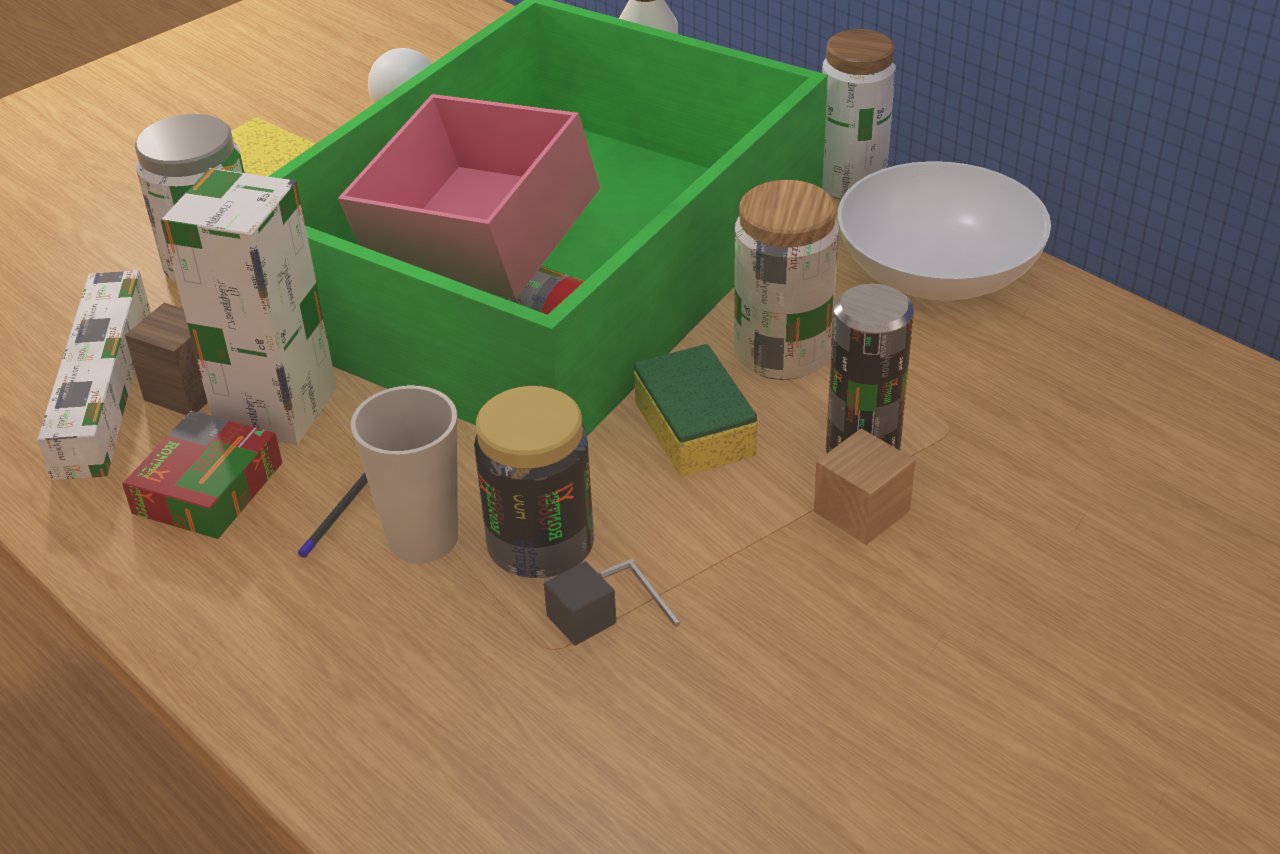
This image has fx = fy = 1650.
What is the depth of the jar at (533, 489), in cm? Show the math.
Actual span ≈ 12.8 cm
Opposite edges: (527, 386), (539, 577)
Span in pixels = √((539 − 527)² + (577 − 386)²) = 191 px
Depth = focal length × actual span ÷ span in pixels = 1650 × 12.8 ÷ 191 = 110.6 cm
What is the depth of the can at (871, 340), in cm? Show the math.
Actual span ≈ 10.2 cm
Opposite edges: (866, 430), (875, 284)
Span in pixels = √((875 − 866)² + (430 − 284)²) = 146 px
Depth = focal length × actual span ÷ span in pixels = 1650 × 10.2 ÷ 146 = 115.3 cm
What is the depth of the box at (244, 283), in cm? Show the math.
Actual span ≈ 19.2 cm
Opposite edges: (222, 170), (273, 431)
Span in pixels = √((273 − 222)² + (431 − 170)²) = 266 px
Depth = focal length × actual span ÷ span in pixels = 1650 × 19.2 ÷ 266 = 119.1 cm
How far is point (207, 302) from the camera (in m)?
1.14
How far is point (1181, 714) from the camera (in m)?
1.00
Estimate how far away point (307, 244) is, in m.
1.17
